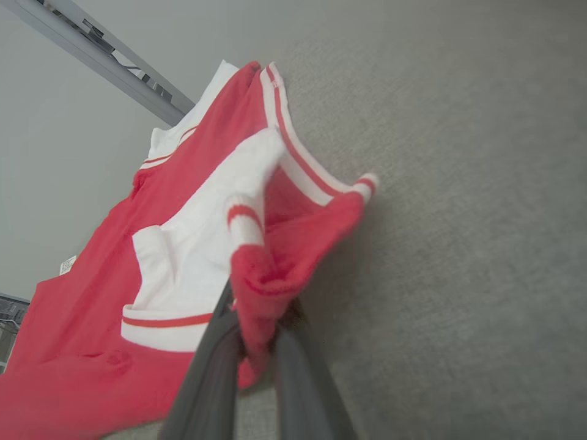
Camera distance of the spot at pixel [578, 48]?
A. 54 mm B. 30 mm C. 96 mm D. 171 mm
C
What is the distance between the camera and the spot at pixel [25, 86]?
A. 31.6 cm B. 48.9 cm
B
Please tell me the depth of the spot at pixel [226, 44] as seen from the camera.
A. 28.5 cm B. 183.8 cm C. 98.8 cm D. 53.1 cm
D
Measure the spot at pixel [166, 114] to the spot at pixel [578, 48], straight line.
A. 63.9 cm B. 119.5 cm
A
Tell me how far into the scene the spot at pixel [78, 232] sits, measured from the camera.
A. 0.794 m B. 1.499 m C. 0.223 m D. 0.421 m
A
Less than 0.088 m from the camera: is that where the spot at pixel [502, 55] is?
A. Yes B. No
B
